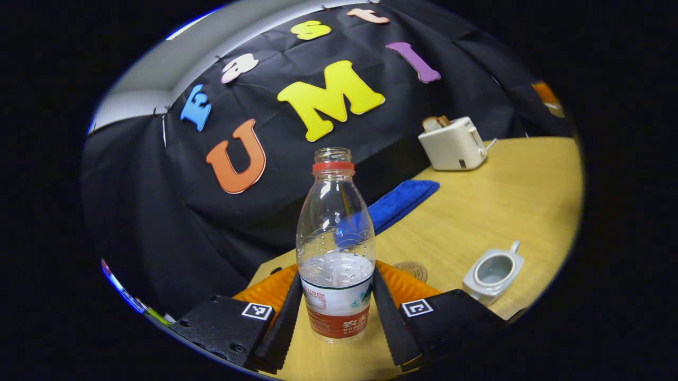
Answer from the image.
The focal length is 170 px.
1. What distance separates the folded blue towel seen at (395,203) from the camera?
About 46.2 centimeters
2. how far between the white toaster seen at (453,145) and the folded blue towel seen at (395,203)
About 26.0 centimeters
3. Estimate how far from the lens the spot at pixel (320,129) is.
About 53.1 centimeters
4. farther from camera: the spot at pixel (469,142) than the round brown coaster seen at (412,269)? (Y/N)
Y
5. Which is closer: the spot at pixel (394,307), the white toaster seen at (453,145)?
The spot at pixel (394,307)
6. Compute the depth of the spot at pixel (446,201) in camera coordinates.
About 36.4 centimeters
